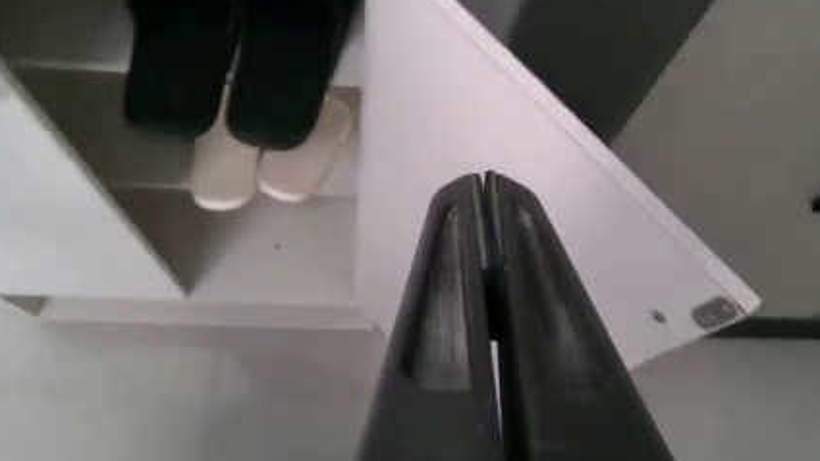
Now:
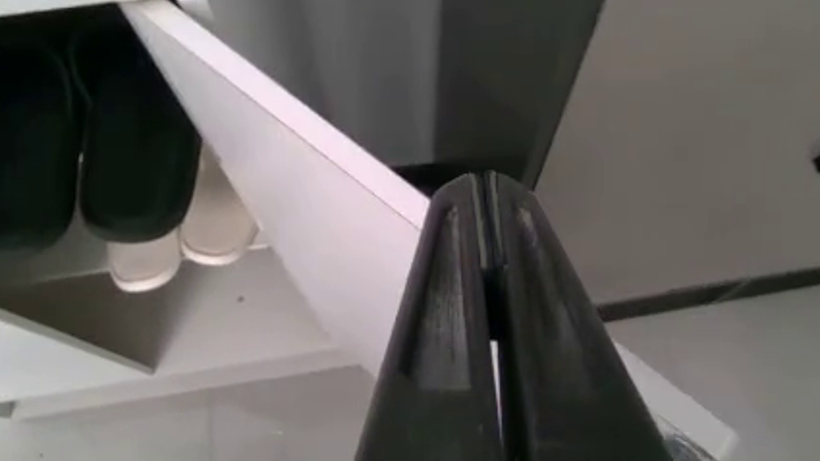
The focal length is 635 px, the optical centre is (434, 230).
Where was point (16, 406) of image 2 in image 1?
[46, 303]
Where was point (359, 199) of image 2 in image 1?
[524, 112]
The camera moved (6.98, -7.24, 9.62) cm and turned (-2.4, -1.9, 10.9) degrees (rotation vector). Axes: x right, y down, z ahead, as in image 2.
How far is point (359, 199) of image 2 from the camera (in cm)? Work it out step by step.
In image 1: (524, 112)
Lens distortion: small
Without the rotation = (524, 112) rotated by (2.4, 1.9, -10.9) degrees = (520, 67)
Shift in x = 520 - 359 = 161 px
Pixels from centre = 520 - 434 = 86 px
Depth = (focal length * move right - pixels from centre * move ahead) / shift = (635 * 6.98 - 86 * 9.62) / 161 = (4432.3 - 827.32) / 161 = 3604.98 / 161 = 22.4 cm
